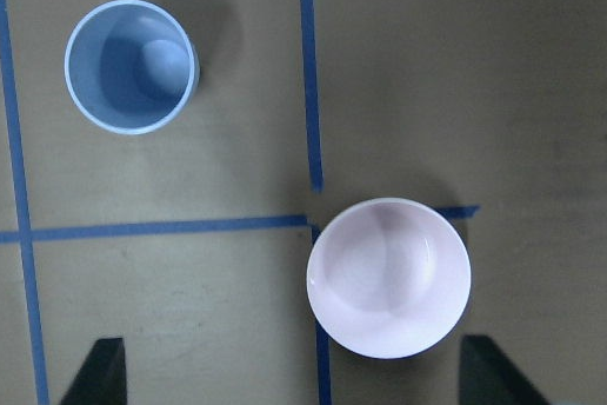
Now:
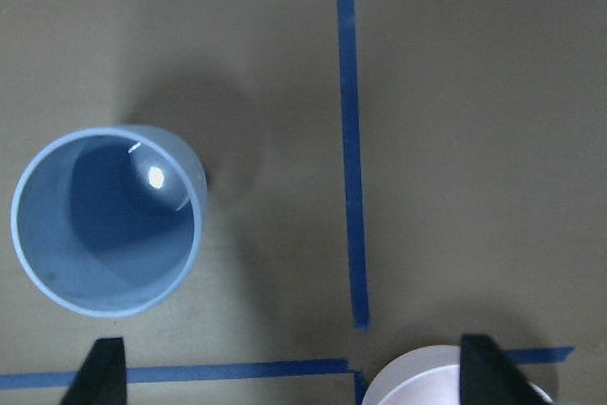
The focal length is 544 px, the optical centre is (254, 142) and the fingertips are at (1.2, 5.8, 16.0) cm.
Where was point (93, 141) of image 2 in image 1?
[117, 27]
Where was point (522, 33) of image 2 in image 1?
out of view
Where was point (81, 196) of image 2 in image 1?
[107, 75]
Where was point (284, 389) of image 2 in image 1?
[257, 238]
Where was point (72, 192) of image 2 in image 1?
[101, 67]
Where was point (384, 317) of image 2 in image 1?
[334, 181]
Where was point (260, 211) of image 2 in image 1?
[239, 97]
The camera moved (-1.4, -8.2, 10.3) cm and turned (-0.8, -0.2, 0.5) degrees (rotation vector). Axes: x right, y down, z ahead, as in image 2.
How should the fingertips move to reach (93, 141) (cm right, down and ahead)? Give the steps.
Same point in image 1: (117, 27)
Lens distortion: small
Corrected for the turn = (117, 27) rotated by (0.8, 0.2, -0.5) degrees = (118, 20)
Parallax in y = 20 - 141 = -121 px
Pixels from centre = 20 - 142 = -122 px
Depth = (focal length × move down - pixels from centre × move ahead) / parallax = (544 × (-8.2) - (-122) × 10.3) / (-121) = (-4460.8 - (-1256.6)) / (-121) = -3204.2 / (-121) = 26.5 cm
Right of the camera = (x - centre x) × depth / focal length = (93 - 254) × 26.5 / 544 = -7.8 cm
Down from the camera = (y - centre y) × depth / focal length = (141 - 142) × 26.5 / 544 = 0.0 cm
From the fingertips = (right, down, depth) - fingertips = (-7.8, 0.0, 26.5) - (1.2, 5.8, 16.0) = (-9.0, -5.8, 10.5) cm
Is that point where the fingertips would close? no
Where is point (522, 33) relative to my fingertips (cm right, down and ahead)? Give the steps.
Same point in image 1: out of view, so can't triangulate
Estimated depth ≈ 30.6 cm
Right of the camera = (x - centre x) × depth / focal length = (522 - 254) × 30.6 / 544 = 15.1 cm
Down from the camera = (y - centre y) × depth / focal length = (33 - 142) × 30.6 / 544 = -6.1 cm
From the fingertips = (right, down, depth) - fingertips = (15.1, -6.1, 30.6) - (1.2, 5.8, 16.0) = (13.9, -11.9, 14.6) cm
Is that point where the fingertips would close? no
